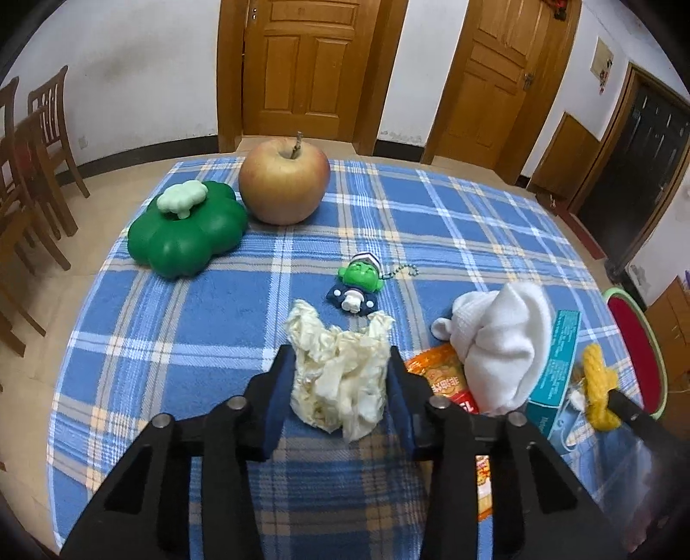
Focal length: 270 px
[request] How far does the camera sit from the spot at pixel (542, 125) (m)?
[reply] About 1.346 m.
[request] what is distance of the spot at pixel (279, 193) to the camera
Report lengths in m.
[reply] About 0.167 m.
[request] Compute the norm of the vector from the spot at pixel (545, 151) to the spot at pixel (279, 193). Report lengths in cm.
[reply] About 253.8 cm.
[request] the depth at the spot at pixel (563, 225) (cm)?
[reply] About 165.2 cm.
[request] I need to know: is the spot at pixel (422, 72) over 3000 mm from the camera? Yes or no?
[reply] No.
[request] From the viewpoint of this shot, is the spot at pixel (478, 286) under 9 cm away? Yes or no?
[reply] No.
